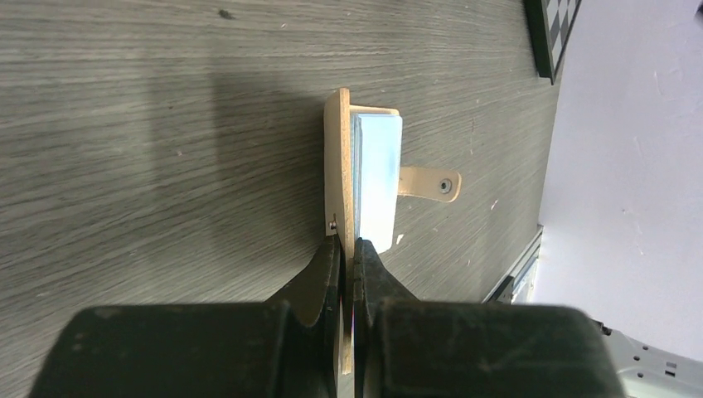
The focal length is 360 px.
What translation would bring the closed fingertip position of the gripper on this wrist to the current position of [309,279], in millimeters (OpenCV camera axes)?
(-8, 3, -53)

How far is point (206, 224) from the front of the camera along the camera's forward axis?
159 millimetres

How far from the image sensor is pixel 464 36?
1.020 feet

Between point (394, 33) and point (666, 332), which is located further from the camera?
point (666, 332)

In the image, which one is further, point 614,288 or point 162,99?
point 614,288

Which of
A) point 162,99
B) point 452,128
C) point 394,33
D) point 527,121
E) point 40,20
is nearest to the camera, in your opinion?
point 40,20

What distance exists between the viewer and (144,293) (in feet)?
0.472

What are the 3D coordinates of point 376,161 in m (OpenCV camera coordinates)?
(0.015, -0.023, 0.213)

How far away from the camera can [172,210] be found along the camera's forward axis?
146mm

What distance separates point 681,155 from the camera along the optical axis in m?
0.567

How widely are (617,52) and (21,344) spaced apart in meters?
0.771

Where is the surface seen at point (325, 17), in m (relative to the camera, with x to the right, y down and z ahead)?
(-0.014, -0.096, 0.187)

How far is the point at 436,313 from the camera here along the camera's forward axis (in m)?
0.034

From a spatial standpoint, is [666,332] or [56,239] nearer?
[56,239]

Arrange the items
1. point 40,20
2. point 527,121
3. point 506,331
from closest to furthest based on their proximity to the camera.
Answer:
point 506,331, point 40,20, point 527,121

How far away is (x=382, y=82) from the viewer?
23.5 centimetres

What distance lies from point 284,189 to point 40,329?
0.111 metres

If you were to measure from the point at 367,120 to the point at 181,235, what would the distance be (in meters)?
0.110

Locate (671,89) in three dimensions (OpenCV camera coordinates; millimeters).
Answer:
(500, -172, 553)

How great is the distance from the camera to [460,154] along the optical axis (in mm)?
356

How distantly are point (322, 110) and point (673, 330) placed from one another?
2.647 ft

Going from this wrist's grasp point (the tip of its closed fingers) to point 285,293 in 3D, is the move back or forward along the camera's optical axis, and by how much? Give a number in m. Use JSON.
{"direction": "back", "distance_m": 0.062}

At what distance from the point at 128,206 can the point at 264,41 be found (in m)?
0.091

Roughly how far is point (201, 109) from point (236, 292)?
0.293ft

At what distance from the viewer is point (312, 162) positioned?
0.660 ft

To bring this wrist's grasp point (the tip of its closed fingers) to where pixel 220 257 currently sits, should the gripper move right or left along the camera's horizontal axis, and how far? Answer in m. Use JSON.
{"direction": "left", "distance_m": 0.058}

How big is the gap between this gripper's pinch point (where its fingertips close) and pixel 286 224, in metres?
0.057
